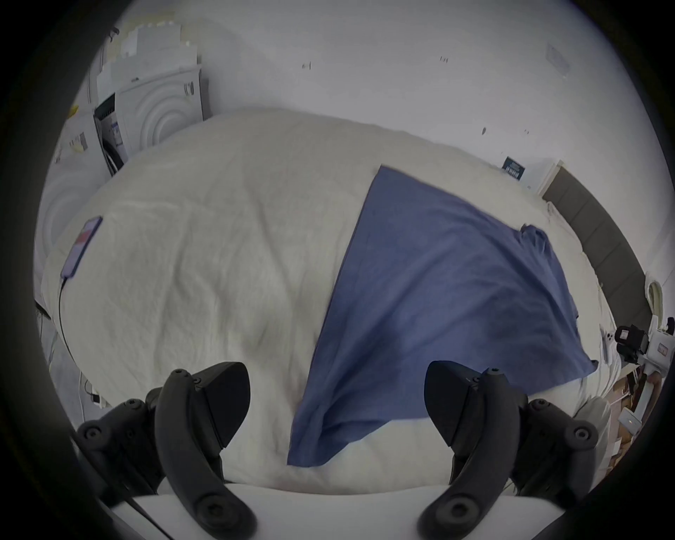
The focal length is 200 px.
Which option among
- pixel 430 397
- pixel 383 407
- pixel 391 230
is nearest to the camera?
pixel 430 397

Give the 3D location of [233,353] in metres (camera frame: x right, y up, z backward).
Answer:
(-0.099, -0.080, -0.164)

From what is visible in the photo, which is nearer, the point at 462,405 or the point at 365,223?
the point at 462,405

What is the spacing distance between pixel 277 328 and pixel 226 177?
1.036 ft

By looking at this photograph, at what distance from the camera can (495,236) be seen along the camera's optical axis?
0.331m

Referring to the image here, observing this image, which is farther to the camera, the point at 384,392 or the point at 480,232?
the point at 480,232

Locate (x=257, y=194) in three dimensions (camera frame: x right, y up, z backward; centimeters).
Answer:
(-13.4, 12.7, -29.9)

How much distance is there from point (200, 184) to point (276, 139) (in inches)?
10.64

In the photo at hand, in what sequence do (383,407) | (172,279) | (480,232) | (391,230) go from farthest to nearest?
(480,232)
(391,230)
(172,279)
(383,407)

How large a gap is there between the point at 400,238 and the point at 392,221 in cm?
3.6

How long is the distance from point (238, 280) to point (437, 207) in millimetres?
368

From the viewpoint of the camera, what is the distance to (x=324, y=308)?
207mm

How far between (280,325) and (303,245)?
0.355 feet

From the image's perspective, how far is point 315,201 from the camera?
0.307m

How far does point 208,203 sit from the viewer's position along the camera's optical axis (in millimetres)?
275

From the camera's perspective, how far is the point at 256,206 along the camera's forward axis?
283 millimetres

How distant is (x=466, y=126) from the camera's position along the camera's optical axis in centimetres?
72.0

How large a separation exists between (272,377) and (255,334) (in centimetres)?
4.5

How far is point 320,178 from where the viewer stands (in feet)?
1.149

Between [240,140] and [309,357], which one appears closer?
[309,357]

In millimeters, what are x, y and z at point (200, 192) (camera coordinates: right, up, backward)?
(-250, 142, -289)

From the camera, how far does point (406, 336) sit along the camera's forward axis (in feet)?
0.658

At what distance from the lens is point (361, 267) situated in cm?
24.4
